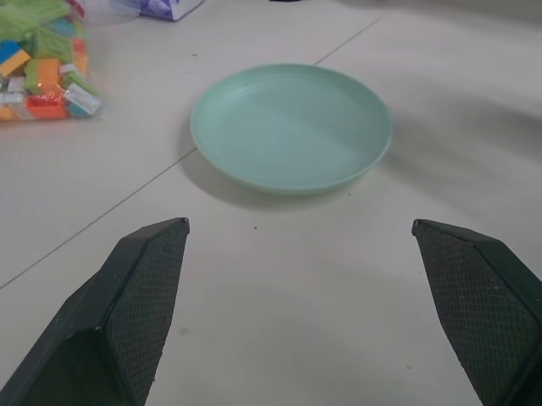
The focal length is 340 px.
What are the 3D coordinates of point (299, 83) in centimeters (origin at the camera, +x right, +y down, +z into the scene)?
(3.1, -13.6, 37.4)

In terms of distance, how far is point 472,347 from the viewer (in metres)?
0.074

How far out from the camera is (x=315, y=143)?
0.321m

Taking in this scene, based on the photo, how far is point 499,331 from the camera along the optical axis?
66mm

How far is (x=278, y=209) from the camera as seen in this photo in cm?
27.3

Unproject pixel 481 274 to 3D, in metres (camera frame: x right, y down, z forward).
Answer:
(0.045, 0.015, 0.071)

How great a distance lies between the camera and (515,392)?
0.204 feet

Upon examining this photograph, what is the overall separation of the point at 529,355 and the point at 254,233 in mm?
208

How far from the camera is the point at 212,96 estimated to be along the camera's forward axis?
348 millimetres

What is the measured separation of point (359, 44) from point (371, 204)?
0.280 meters

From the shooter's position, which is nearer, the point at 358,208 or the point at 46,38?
the point at 358,208

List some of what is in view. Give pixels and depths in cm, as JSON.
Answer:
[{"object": "plate", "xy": [292, 128], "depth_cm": 33.6}]

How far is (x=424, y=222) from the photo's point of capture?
0.096m

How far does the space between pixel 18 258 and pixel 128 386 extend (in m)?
0.255

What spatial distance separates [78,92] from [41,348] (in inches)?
14.55

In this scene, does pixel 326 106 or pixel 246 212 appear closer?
pixel 246 212

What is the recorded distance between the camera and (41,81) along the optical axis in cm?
33.7

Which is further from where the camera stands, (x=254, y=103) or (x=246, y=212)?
(x=254, y=103)
